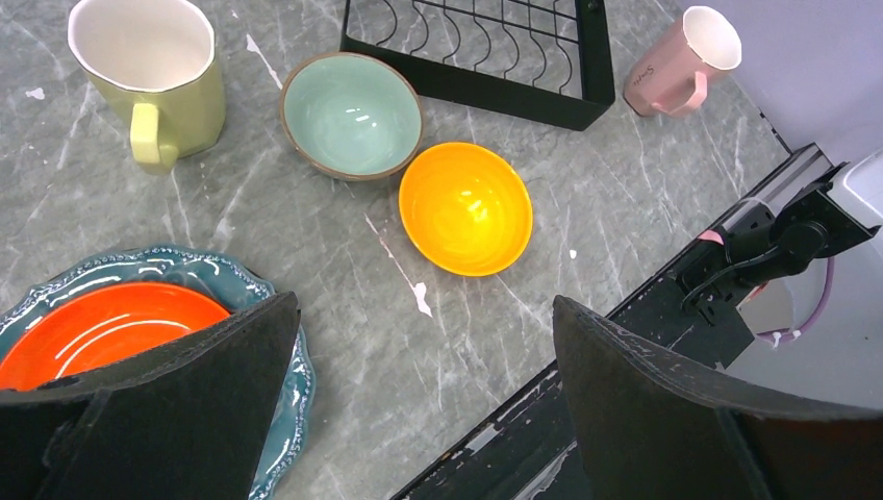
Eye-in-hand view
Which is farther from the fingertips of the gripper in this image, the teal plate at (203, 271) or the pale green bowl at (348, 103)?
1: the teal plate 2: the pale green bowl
2
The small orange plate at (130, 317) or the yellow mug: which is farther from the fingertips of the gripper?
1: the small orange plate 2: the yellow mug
2
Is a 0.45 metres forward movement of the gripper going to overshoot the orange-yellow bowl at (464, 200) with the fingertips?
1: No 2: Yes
2
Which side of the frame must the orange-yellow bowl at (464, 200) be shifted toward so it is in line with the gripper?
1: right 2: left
2
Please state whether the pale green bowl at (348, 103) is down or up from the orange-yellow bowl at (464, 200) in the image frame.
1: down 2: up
2
